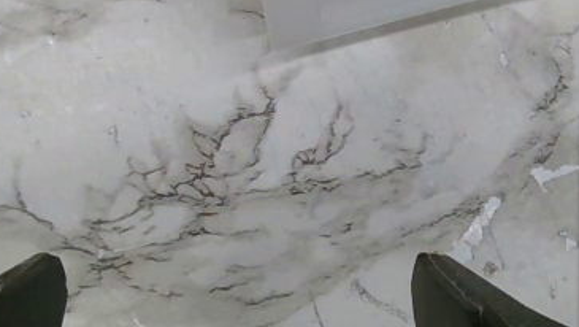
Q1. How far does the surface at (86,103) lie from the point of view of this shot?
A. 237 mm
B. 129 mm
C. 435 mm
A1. A. 237 mm

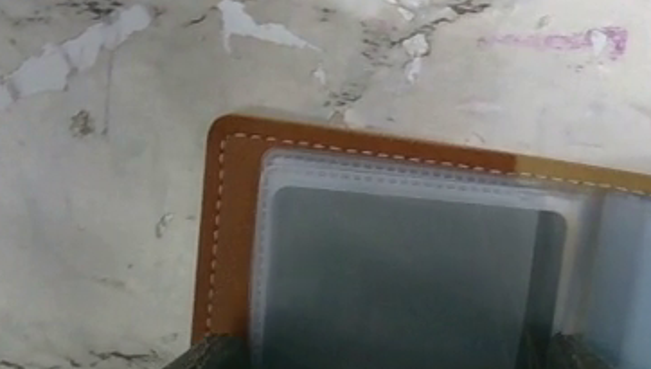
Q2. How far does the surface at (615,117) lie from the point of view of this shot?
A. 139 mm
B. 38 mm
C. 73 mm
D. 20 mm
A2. A. 139 mm

